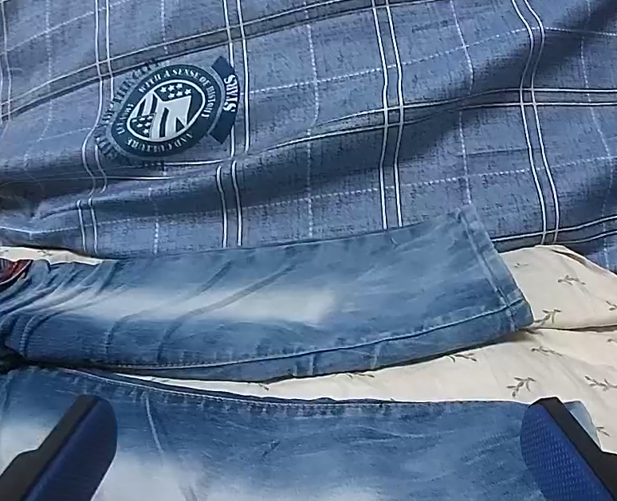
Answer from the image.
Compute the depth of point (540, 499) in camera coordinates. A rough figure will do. 19 centimetres.
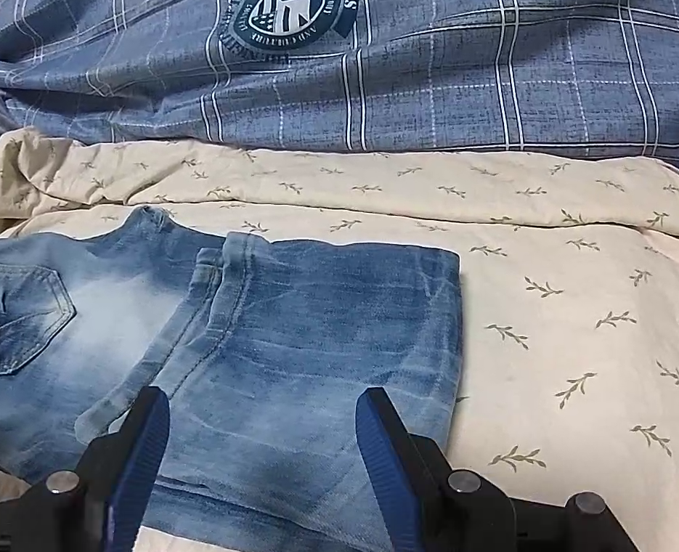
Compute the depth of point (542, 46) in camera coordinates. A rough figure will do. 38 centimetres.
